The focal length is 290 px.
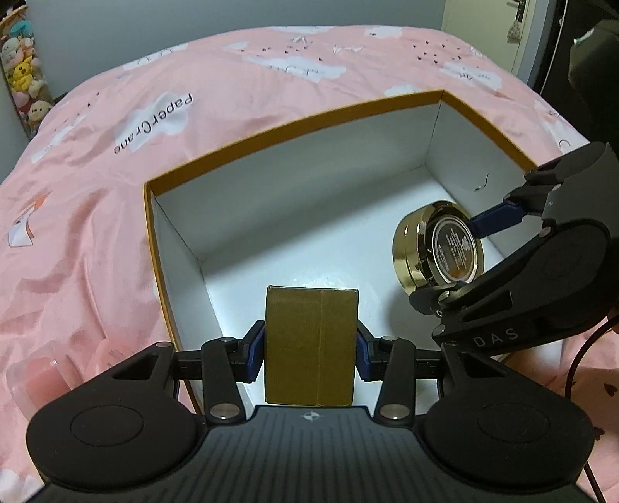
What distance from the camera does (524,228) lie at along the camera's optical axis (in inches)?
8.84

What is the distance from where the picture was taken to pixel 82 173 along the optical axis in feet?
1.190

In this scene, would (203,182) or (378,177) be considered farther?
(378,177)

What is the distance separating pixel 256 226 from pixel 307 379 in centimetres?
19.1

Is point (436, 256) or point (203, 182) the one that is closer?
point (436, 256)

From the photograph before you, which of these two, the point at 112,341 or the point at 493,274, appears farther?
the point at 112,341

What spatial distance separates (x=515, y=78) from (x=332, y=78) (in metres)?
0.700

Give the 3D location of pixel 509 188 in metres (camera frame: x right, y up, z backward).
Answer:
(0.188, 0.067, -0.223)

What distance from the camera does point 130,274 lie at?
23.6 centimetres

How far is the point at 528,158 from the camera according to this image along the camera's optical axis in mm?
188

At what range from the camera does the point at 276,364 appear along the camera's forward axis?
4.84 inches

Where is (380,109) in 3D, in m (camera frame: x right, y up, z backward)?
(0.061, 0.135, -0.231)

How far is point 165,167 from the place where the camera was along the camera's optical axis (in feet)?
1.199

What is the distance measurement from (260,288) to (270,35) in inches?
37.67

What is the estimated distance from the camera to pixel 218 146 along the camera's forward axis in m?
0.391

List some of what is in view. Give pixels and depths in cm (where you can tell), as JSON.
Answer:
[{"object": "small gold carton", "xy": [310, 344], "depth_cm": 12.4}, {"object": "door", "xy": [483, 23]}, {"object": "pink duvet", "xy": [193, 77], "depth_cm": 42.2}, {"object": "open storage box", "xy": [295, 127], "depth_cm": 20.9}]

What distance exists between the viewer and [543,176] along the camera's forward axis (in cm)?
14.0

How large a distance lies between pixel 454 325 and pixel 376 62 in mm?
786
